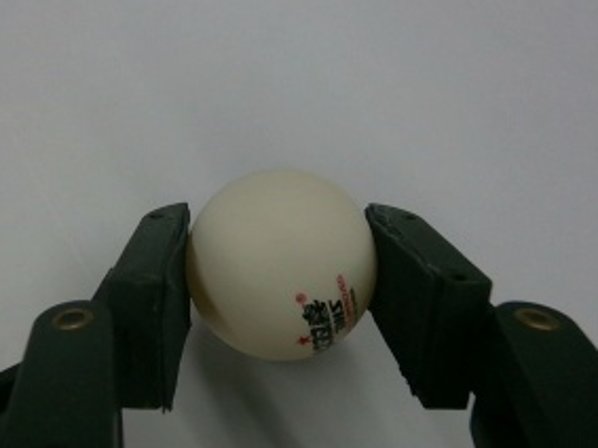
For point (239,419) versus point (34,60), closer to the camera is point (239,419).
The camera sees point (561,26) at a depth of seven inches.
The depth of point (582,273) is six inches.
